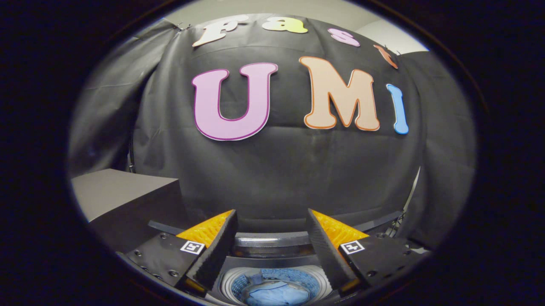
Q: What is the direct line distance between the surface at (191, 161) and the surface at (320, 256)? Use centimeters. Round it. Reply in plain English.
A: The surface at (320, 256) lies at a distance from the surface at (191, 161) of about 49 cm.
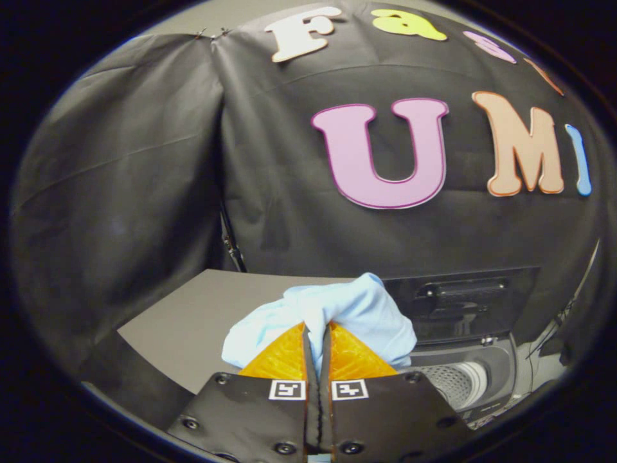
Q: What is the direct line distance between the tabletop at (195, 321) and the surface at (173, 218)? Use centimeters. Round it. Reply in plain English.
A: The surface at (173, 218) lies at a distance from the tabletop at (195, 321) of about 27 cm.
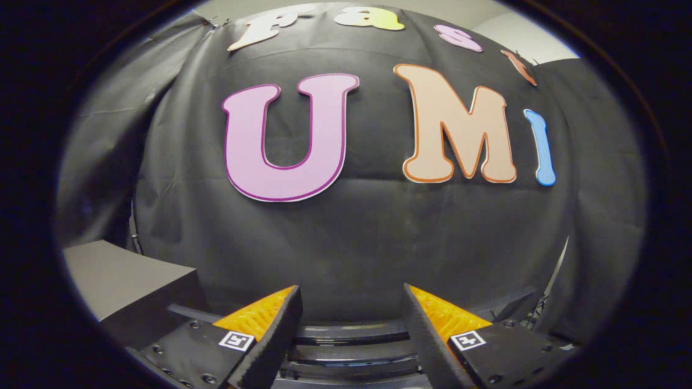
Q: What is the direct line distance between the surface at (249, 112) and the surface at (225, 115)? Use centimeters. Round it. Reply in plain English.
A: The surface at (225, 115) lies at a distance from the surface at (249, 112) of about 7 cm.
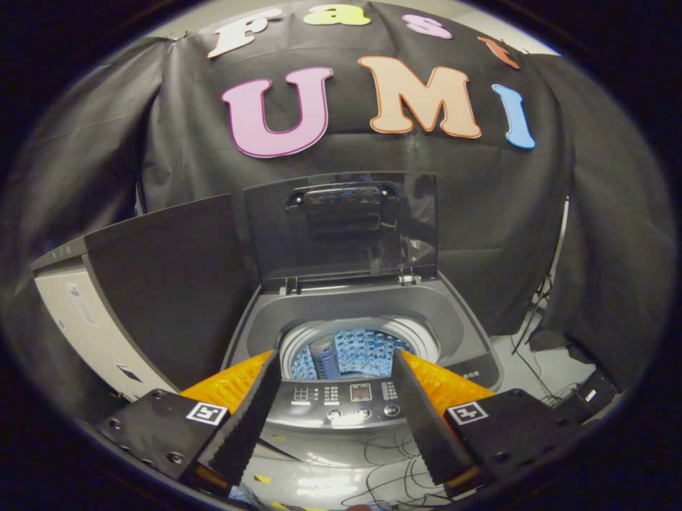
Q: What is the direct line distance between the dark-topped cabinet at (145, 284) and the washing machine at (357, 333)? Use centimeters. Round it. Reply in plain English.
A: The washing machine at (357, 333) lies at a distance from the dark-topped cabinet at (145, 284) of about 43 cm.
